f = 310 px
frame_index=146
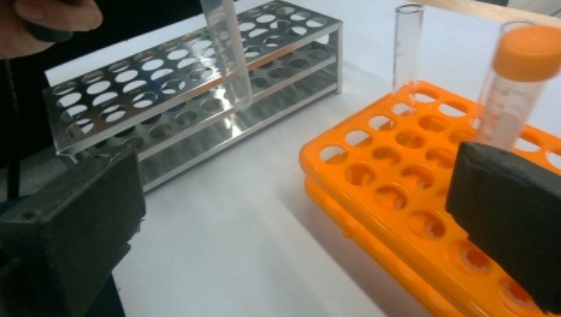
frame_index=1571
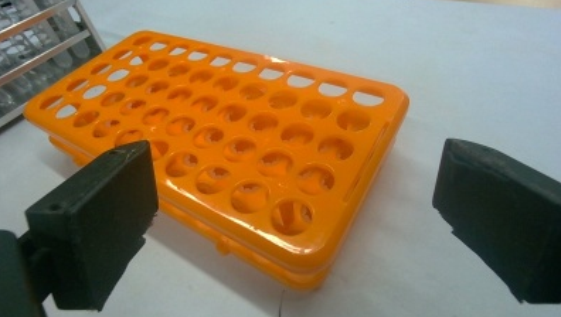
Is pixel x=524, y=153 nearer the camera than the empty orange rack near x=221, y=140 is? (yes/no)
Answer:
No
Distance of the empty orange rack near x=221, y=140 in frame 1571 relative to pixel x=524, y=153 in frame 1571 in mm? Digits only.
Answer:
188
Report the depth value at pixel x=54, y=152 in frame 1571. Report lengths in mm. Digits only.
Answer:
254
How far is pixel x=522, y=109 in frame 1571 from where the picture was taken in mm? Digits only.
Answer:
221
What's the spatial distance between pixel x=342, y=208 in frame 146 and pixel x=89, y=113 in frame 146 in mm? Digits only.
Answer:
186
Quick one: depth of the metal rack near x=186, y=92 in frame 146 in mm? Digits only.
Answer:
221
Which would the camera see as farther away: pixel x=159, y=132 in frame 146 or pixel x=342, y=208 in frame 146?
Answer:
pixel x=159, y=132 in frame 146
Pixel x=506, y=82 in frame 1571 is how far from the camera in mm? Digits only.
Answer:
243
